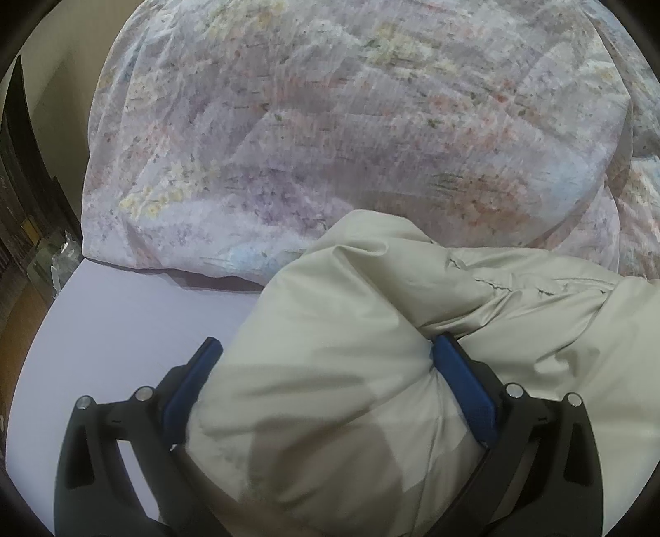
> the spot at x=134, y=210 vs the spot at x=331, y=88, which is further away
the spot at x=134, y=210
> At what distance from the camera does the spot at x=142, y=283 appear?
177 mm
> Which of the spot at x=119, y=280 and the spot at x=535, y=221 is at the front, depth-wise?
the spot at x=535, y=221
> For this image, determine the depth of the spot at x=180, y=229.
150 mm
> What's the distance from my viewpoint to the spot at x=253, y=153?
129 mm
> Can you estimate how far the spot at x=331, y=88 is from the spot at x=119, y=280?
238 mm
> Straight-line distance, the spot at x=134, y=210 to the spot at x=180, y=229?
51 mm
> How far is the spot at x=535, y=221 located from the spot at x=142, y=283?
287 mm
